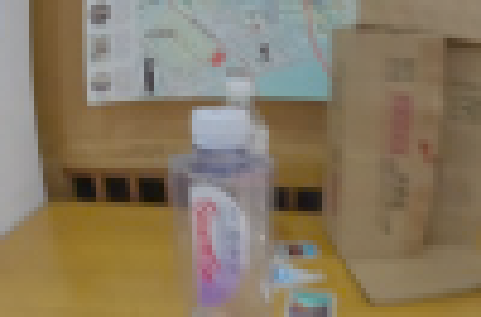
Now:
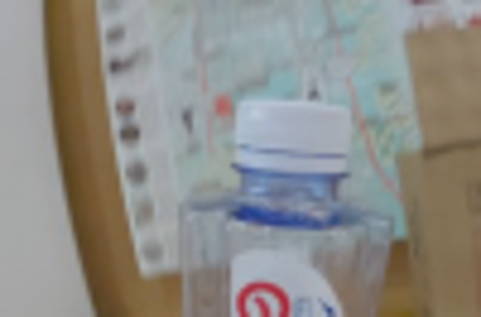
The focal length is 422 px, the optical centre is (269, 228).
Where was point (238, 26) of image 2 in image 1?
out of view
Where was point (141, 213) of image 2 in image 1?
[97, 49]
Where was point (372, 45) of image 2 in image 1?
out of view
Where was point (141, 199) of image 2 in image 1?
[100, 37]
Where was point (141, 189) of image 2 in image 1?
[101, 28]
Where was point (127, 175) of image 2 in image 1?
[90, 15]
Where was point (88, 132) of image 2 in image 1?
out of view
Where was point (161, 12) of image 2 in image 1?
out of view
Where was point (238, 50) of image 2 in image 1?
out of view
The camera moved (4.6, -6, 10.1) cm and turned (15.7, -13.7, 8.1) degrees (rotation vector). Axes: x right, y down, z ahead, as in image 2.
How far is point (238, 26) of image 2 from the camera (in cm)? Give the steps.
Same point in image 1: out of view, so can't triangulate
Estimated depth ≈ 58.4 cm
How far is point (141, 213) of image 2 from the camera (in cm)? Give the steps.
Same point in image 1: (97, 49)
Lens distortion: too large to triangulate
Estimated depth ≈ 67.3 cm
